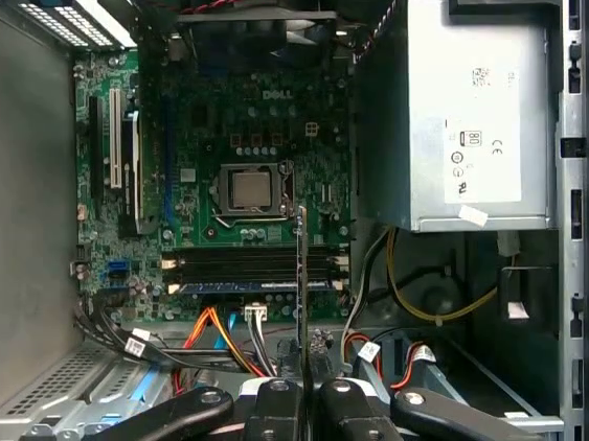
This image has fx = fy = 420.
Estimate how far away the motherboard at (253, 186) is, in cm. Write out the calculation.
True size ~ 24.3 cm
Endpoints: (77, 185), (349, 188)
Size in the image = sqrt((349 - 77)**2 + (188 - 185)**2) = 272 px
Distance from the camera = focal length * true size / size in the image = 420 * 24.3 / 272 = 37.5 cm
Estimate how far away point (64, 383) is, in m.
0.297
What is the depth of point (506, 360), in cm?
29.4
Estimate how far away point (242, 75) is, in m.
0.370
